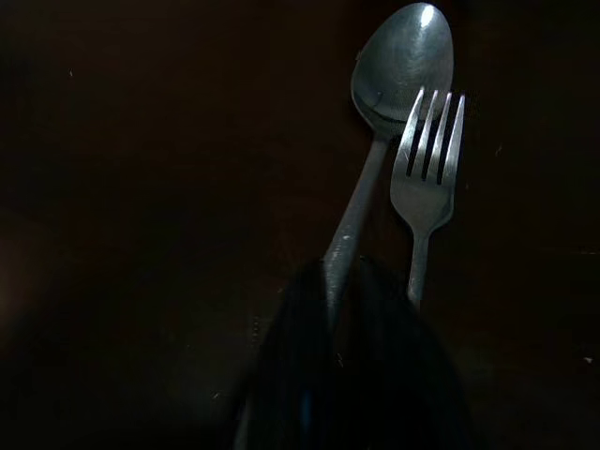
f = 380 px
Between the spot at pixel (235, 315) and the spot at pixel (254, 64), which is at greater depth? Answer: The spot at pixel (254, 64).
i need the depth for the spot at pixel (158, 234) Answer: 4.8 inches.
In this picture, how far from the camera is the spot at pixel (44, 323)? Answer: 4.3 inches.
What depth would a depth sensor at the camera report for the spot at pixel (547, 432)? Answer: 4.5 inches.
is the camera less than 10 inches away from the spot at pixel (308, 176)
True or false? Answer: True.
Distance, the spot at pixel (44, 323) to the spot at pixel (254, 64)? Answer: 4.8 inches.
